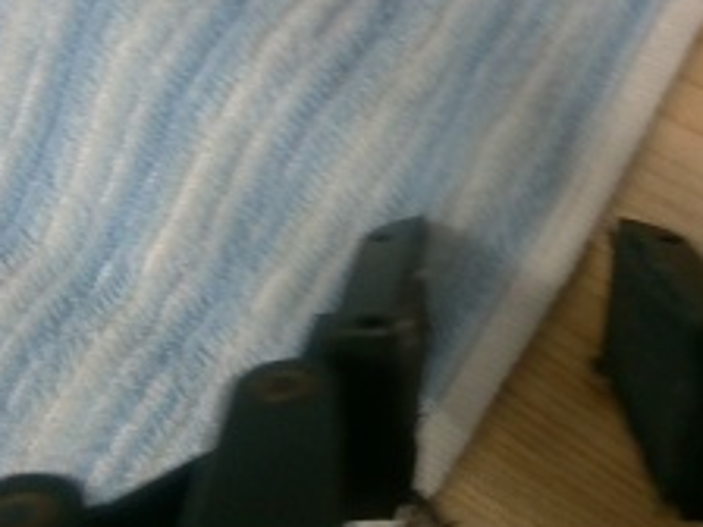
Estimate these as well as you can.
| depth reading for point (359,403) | 7.6 cm |
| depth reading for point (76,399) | 11.9 cm |
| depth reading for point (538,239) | 10.9 cm |
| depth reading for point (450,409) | 11.0 cm |
